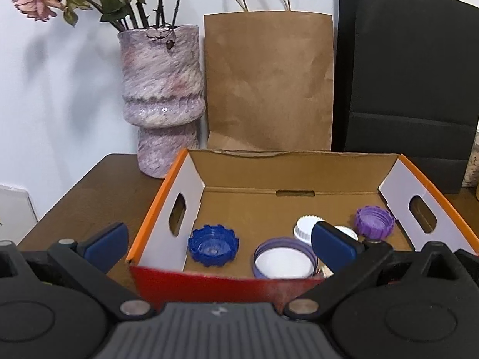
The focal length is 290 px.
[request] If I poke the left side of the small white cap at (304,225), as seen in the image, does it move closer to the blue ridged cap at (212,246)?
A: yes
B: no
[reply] B: no
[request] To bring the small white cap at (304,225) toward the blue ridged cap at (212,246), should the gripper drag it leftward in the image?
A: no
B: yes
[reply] B: yes
